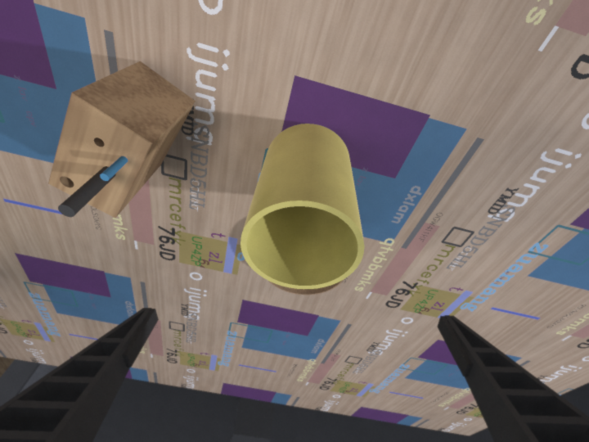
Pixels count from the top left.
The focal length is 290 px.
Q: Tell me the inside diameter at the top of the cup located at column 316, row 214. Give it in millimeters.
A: 65
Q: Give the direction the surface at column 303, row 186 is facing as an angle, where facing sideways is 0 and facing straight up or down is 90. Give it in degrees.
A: 0
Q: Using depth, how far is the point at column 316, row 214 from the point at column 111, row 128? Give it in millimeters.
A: 154
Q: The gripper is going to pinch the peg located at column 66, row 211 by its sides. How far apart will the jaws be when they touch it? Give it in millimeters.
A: 8
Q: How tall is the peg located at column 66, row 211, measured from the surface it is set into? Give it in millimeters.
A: 39
